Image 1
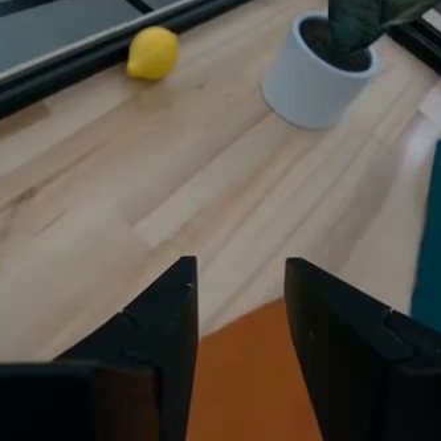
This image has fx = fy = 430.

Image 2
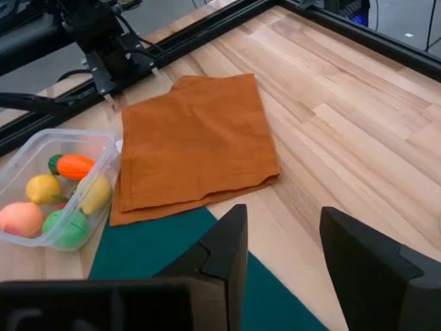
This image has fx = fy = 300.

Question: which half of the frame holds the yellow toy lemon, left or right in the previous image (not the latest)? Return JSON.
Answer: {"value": "left"}

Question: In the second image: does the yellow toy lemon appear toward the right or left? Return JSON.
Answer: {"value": "left"}

